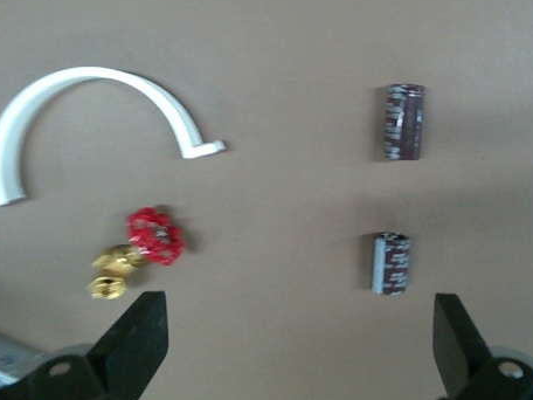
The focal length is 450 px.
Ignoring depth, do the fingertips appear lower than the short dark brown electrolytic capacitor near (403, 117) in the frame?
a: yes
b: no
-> a
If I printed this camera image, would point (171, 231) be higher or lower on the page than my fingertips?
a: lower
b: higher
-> b
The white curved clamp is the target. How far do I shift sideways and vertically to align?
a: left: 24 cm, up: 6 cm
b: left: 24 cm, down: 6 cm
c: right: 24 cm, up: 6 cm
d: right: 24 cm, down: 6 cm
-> a
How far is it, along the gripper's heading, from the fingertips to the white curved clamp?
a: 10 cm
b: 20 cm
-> b
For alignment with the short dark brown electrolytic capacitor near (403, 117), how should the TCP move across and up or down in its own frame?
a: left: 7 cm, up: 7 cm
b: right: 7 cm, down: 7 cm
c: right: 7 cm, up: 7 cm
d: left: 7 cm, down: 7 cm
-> c
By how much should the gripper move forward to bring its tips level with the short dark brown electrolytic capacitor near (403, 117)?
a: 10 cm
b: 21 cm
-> b
